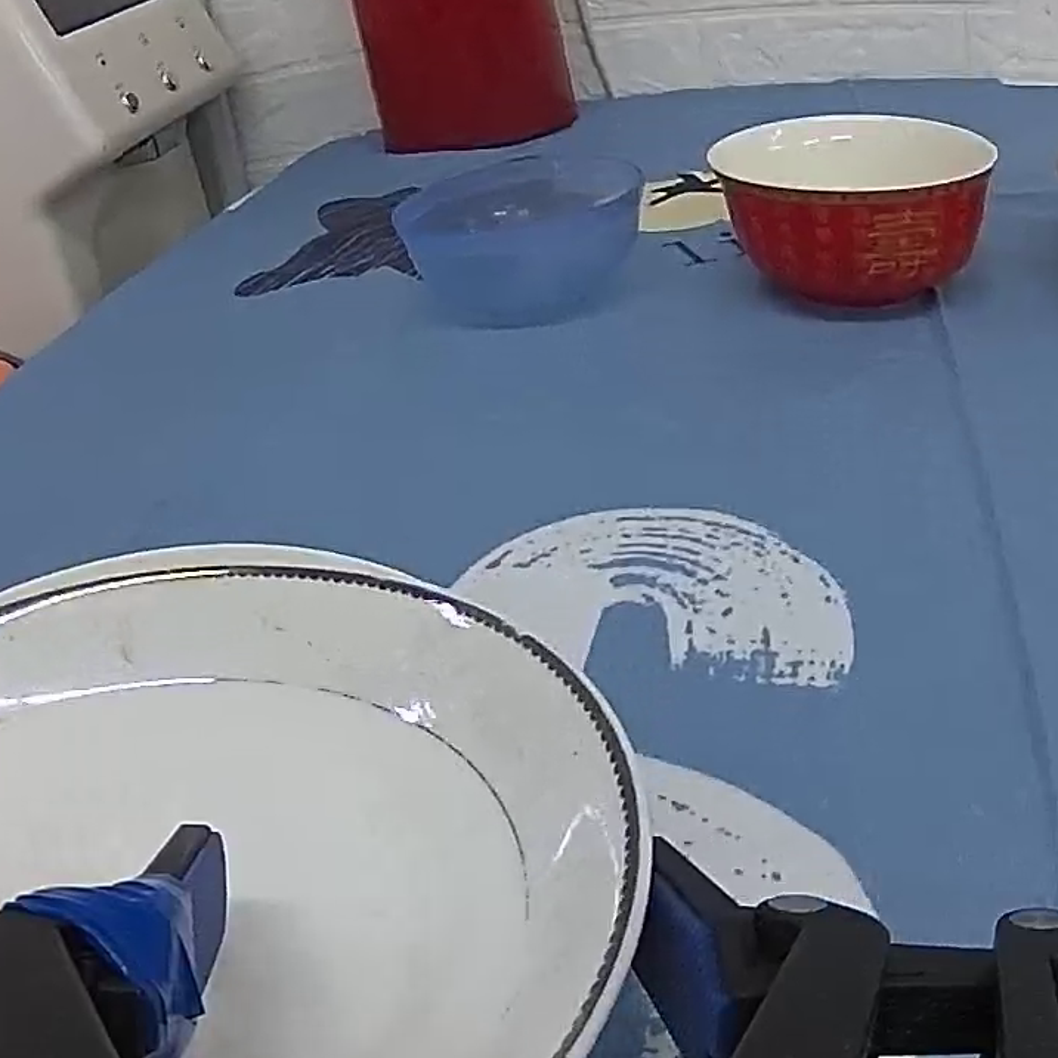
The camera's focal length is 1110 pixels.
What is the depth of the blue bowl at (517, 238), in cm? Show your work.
Actual size ≈ 8.7 cm
Opposite edges: (417, 268), (639, 213)
Size in pixels = √((639 − 417)² + (268 − 213)²) = 229 px
Distance = focal length × actual size ÷ size in pixels = 1110 × 8.7 ÷ 229 = 42.2 cm
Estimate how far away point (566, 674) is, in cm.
15.8
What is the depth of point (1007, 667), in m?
0.220
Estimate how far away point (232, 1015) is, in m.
0.143
